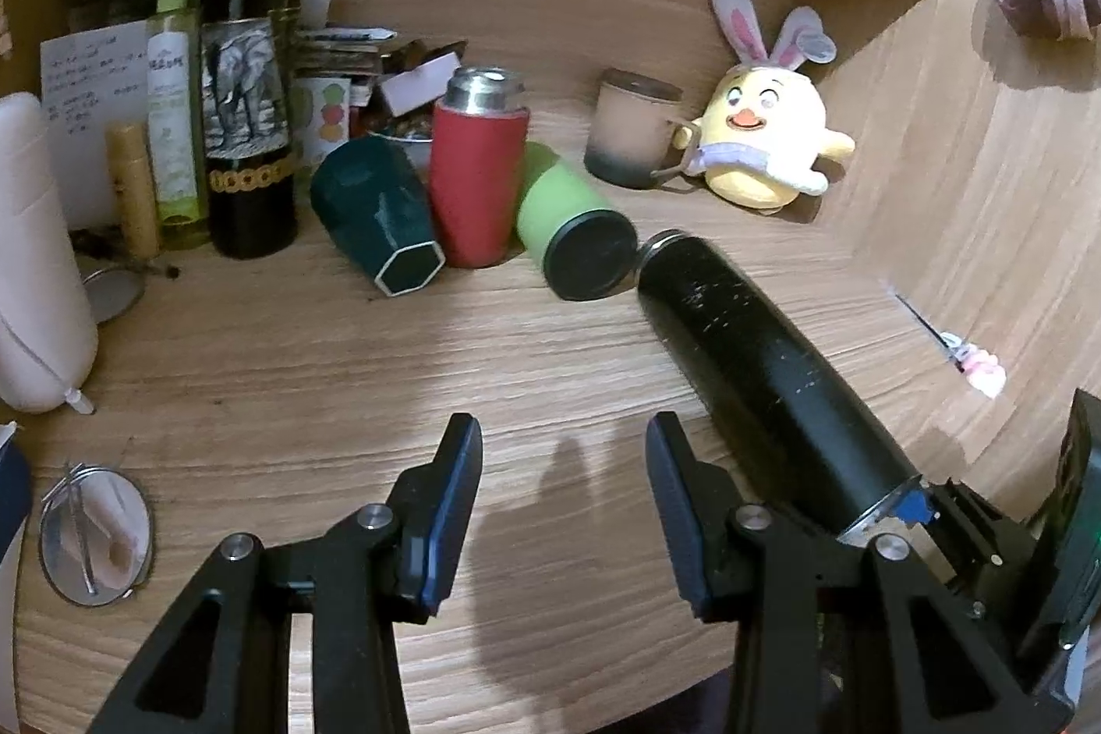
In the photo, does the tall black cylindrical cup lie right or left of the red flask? right
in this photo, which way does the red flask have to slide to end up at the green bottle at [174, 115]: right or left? left
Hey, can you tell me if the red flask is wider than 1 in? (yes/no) yes
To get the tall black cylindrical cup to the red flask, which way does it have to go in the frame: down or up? up
